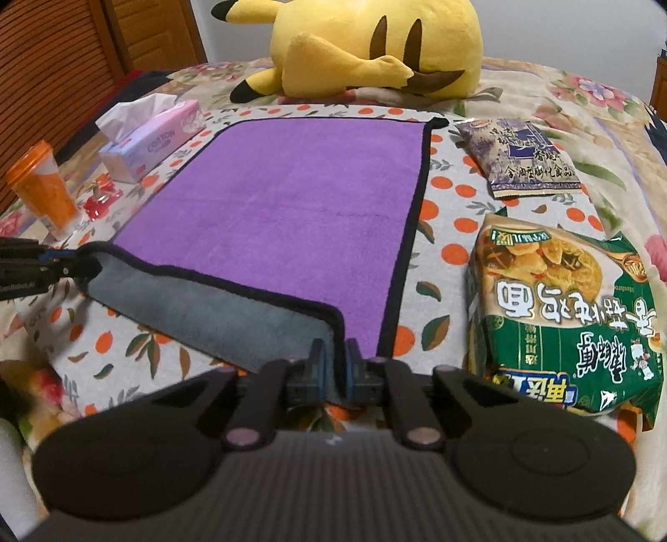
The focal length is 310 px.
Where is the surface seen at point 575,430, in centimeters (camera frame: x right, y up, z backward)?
(5.3, -3.4, -4.6)

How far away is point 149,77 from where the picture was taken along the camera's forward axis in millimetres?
689

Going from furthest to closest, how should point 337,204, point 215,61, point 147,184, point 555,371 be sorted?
1. point 215,61
2. point 147,184
3. point 337,204
4. point 555,371

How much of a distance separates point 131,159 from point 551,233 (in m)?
0.472

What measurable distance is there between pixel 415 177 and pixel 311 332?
18.6 cm

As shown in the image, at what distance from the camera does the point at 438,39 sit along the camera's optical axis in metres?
0.345

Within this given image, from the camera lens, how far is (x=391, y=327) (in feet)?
0.599

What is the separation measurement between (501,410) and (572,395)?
9.5 centimetres

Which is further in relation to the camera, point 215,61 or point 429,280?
point 215,61

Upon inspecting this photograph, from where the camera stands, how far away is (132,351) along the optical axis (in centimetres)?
19.1

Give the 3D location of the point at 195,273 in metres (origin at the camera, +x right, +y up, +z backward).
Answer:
(-0.106, 0.001, -0.219)

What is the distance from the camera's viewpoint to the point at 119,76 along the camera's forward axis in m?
0.646

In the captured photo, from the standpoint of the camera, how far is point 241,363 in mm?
165

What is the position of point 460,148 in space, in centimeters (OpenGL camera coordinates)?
(14.3, 14.3, -31.0)

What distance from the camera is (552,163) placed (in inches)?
9.62

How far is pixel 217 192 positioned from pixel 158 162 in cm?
18.2

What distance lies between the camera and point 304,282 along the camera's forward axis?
0.212m

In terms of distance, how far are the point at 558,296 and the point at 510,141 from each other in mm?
196

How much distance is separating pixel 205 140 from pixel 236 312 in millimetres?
340

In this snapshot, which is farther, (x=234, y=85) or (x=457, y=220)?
(x=234, y=85)

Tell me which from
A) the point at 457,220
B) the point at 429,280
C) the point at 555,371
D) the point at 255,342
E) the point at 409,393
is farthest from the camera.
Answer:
the point at 457,220

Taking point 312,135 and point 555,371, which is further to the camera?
point 312,135

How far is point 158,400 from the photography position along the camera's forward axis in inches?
2.53
